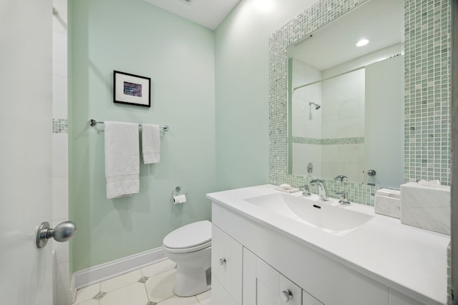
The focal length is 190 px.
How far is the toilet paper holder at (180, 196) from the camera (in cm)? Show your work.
Endpoints: (179, 185), (179, 204)
Physical span ~ 19.1 cm
Span in pixels = 204 - 185 = 19 px
Depth = focal length * physical span / span in pixels = 190 * 19.1 / 19 = 191.0 cm
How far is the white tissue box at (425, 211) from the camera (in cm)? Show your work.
Endpoints: (426, 181), (427, 230)
Physical span ~ 17.5 cm
Span in pixels = sqrt((427 - 426)**2 + (230 - 181)**2) = 49 px
Depth = focal length * physical span / span in pixels = 190 * 17.5 / 49 = 67.9 cm
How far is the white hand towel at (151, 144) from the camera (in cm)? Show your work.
Endpoints: (150, 124), (150, 164)
Physical span ~ 37.4 cm
Span in pixels = 164 - 124 = 40 px
Depth = focal length * physical span / span in pixels = 190 * 37.4 / 40 = 177.7 cm
